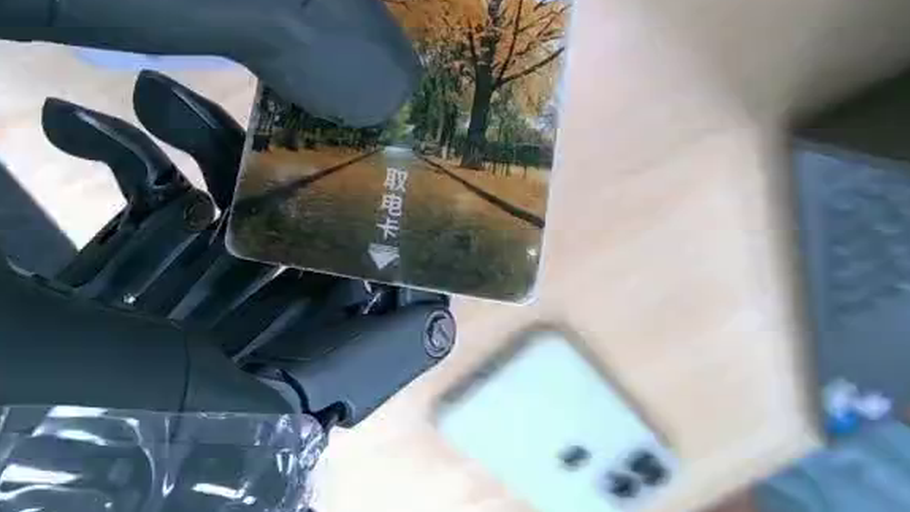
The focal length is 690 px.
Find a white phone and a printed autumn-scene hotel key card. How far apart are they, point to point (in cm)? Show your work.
White phone: pixel (536, 417), depth ~ 36.9 cm
Printed autumn-scene hotel key card: pixel (406, 202), depth ~ 12.3 cm
Gap across the image ~ 14.2 cm
Depth gap = 36.9 - 12.3 = 24.6 cm
Total distance = sqrt(gap across the image**2 + depth gap**2) = sqrt(14.2**2 + 24.6**2) = 28.4 cm
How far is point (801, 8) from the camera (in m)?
0.311
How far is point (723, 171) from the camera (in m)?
0.342
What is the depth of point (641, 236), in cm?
34.8
